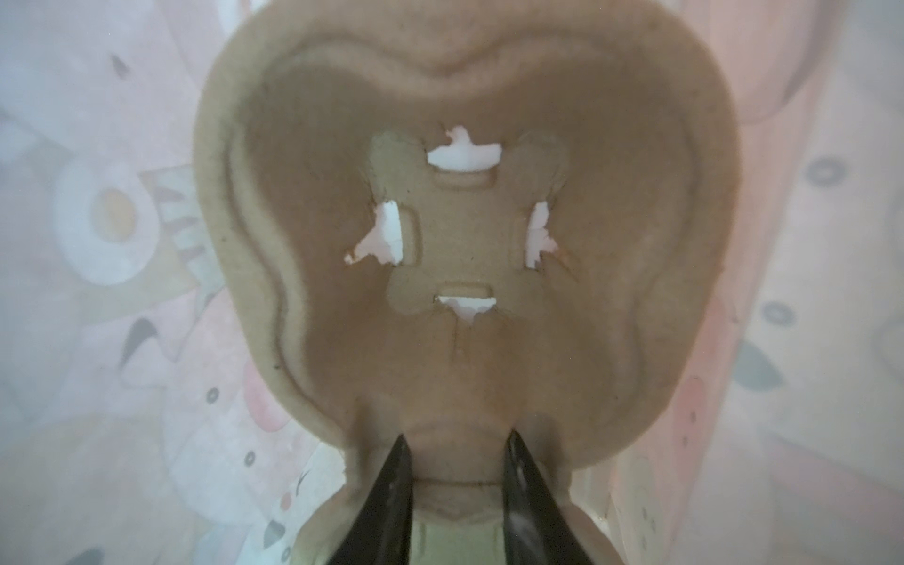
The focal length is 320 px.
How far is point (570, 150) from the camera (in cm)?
8.4
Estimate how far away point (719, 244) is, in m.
0.066
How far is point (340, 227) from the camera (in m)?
0.094
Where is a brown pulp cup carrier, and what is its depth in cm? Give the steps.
Pixel: (340, 87)
Edges: (231, 291), (733, 209)
Size in the image = √((733 - 231)² + (291 - 209)²) = 509 px
Actual size ≈ 11.2 cm
Depth = focal length × actual size / size in the image = 320 × 11.2 / 509 = 7.0 cm
